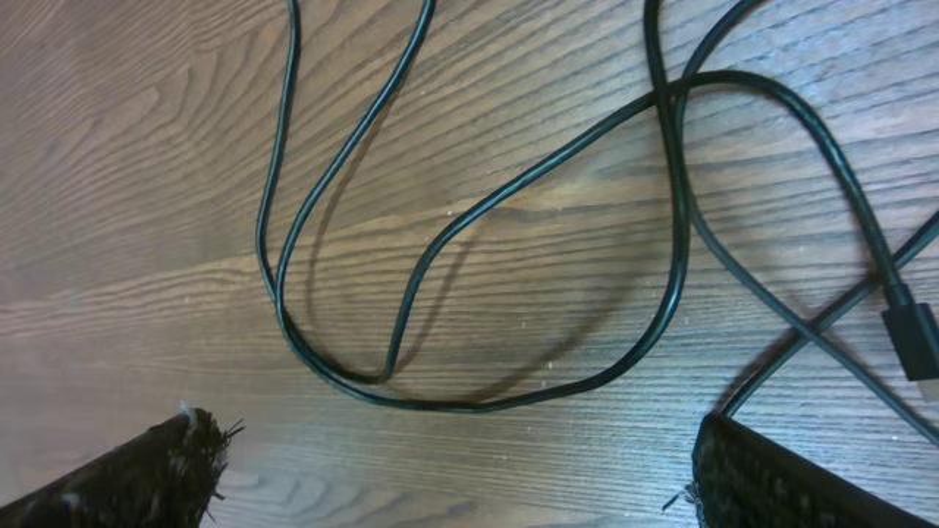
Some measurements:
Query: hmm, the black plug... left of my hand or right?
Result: right
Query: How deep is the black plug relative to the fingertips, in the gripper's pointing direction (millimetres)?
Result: approximately 64 millimetres
